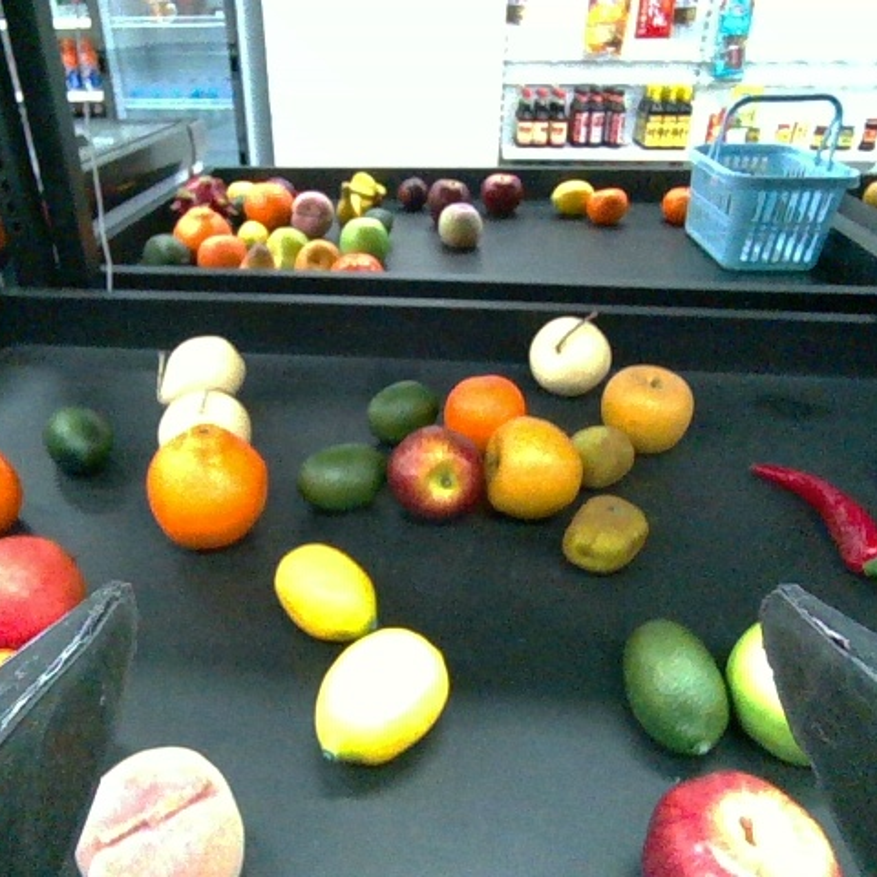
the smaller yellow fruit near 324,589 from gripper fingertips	42.8 cm
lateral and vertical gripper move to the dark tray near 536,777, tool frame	right 8.4 cm, down 32.2 cm
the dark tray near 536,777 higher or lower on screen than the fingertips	lower
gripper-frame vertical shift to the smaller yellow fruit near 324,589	down 27.7 cm
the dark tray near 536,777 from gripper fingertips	39.0 cm
